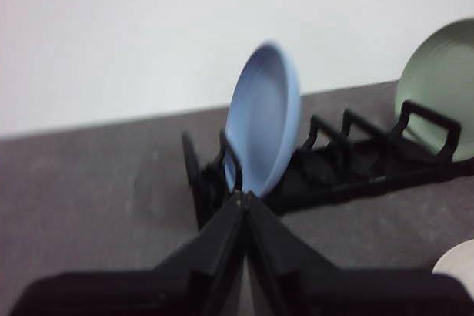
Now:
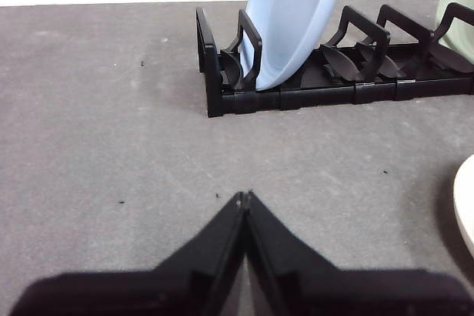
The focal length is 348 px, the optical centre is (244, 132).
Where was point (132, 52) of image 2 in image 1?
[126, 172]
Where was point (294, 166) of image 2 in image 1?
hidden
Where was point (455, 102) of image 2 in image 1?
[425, 192]
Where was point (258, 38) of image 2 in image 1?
[237, 160]
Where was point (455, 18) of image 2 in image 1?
[412, 113]
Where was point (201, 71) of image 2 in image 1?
[190, 185]
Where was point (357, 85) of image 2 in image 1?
[333, 187]
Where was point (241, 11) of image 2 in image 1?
[221, 133]
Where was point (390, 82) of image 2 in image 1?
[363, 180]
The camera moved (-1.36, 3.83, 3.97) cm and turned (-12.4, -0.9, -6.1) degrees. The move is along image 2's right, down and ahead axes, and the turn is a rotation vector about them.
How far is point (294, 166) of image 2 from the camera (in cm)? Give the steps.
Match in image 1: hidden, so can't triangulate
Depth by eye ≈ 30.5 cm
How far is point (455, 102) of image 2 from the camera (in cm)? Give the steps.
Match in image 1: (425, 192)
Lens distortion: small
With the camera's turn undone = (425, 192) rotated by (12.4, 0.9, 6.1) degrees = (425, 135)
Shift in y = 135 − 102 = 33 px
Pixels from centre = 135 − 132 = 3 px
Depth = (focal length × move down − pixels from centre × move ahead) ÷ shift = (348 × 3.83 − 3 × 3.97) ÷ 33 = (1332.84 − 11.91) ÷ 33 = 1320.93 ÷ 33 = 40.0 cm
